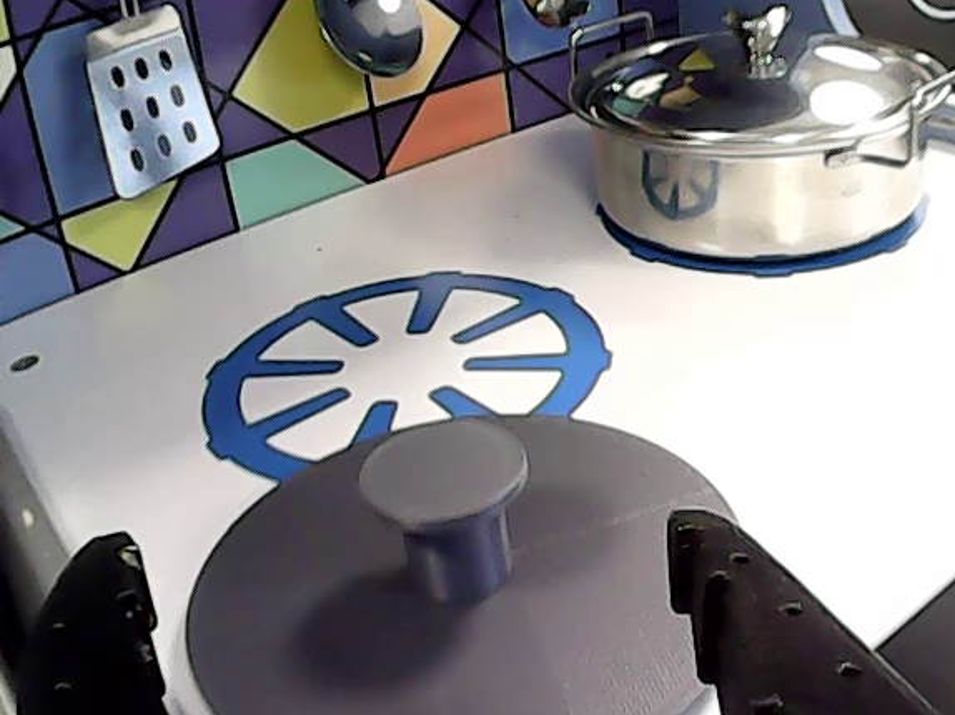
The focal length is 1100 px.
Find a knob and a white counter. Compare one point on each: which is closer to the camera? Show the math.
Knob: at (445, 498), depth ≈ 17.2 cm
White counter: at (799, 381), depth ≈ 24.1 cm
Depths: 17.2 < 24.1
Closer: knob
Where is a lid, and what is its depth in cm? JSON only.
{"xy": [333, 631], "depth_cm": 17.9}
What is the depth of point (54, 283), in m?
0.33
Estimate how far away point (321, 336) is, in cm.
28.3
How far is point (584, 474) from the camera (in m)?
0.21
